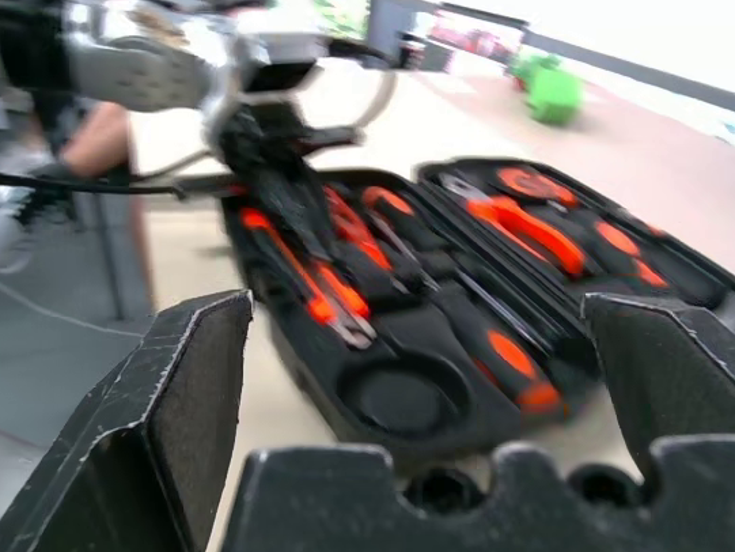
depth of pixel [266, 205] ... 319 mm
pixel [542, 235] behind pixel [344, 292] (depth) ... 74 mm
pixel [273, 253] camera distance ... 296 mm
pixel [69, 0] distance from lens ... 313 mm
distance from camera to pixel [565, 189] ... 434 mm
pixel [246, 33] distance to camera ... 279 mm
